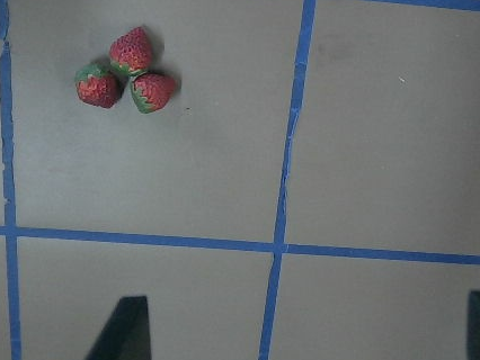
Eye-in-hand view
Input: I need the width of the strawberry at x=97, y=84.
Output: 37 mm
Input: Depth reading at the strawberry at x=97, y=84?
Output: 411 mm
